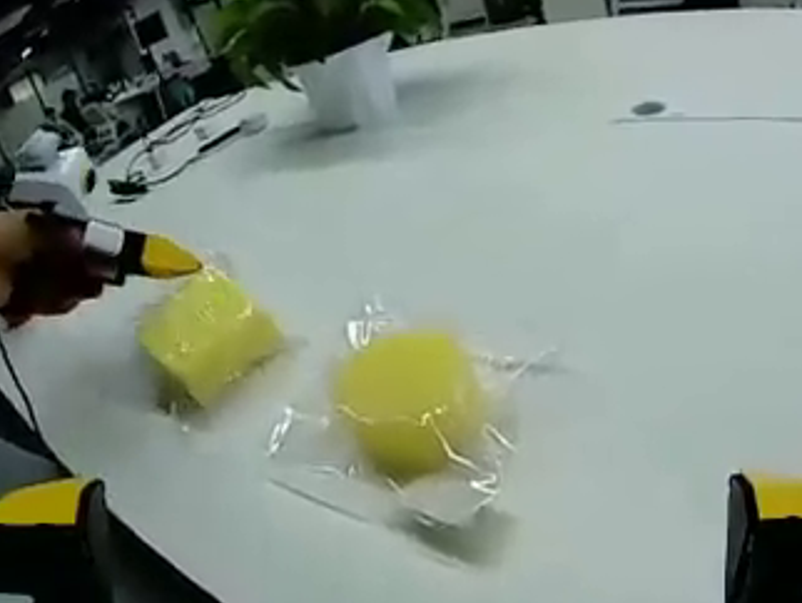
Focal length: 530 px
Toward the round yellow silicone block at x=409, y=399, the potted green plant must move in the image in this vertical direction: down.
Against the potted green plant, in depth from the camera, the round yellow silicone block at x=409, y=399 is closer.
